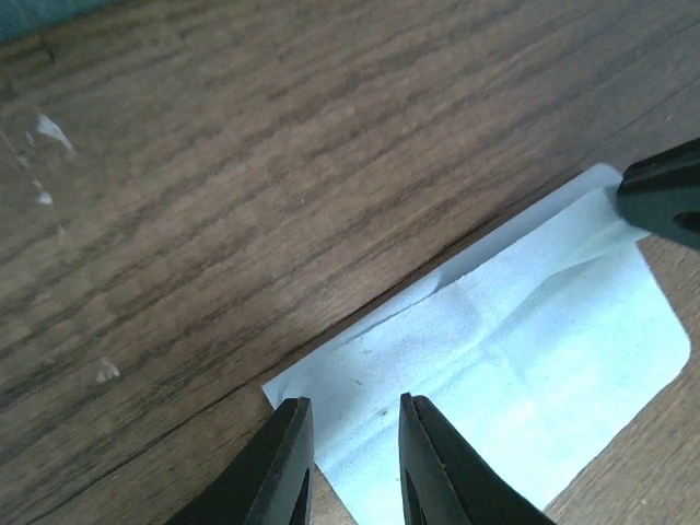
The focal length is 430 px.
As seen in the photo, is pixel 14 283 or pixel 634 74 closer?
pixel 14 283

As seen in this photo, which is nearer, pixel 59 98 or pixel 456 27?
pixel 59 98

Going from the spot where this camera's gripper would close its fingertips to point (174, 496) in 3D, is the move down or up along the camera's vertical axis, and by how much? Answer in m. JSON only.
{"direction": "down", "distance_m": 0.025}

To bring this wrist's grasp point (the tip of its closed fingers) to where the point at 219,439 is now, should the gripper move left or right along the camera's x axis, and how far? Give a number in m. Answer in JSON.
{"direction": "left", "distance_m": 0.037}

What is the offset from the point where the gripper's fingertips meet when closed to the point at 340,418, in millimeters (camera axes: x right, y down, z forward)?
(-4, 8, 26)

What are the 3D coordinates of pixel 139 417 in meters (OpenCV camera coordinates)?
(-0.056, 0.039, 0.110)

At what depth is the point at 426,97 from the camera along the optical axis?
141 millimetres

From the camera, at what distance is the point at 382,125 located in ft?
0.445

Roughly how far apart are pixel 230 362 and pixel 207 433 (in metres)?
0.019

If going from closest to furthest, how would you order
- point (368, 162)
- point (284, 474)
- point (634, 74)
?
1. point (284, 474)
2. point (368, 162)
3. point (634, 74)

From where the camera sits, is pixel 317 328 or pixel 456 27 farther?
pixel 456 27

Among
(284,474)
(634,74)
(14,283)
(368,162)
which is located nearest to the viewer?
(284,474)

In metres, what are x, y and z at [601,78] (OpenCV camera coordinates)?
(0.094, -0.072, 0.161)

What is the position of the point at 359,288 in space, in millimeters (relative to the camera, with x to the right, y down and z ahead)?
(1, 7, 129)

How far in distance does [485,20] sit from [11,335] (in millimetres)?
173

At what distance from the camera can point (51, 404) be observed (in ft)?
0.344

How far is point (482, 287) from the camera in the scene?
0.134 meters

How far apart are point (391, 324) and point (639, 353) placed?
0.096 m

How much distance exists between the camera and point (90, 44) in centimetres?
11.5

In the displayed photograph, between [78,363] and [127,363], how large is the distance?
0.011 meters

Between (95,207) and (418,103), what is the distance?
0.101 meters

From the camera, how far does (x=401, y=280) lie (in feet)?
0.434

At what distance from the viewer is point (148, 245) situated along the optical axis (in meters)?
0.114

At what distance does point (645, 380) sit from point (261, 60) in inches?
6.67

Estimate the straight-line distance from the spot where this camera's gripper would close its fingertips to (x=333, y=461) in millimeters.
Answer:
33

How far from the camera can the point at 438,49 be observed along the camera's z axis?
0.144 metres

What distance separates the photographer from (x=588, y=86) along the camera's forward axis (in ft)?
0.523
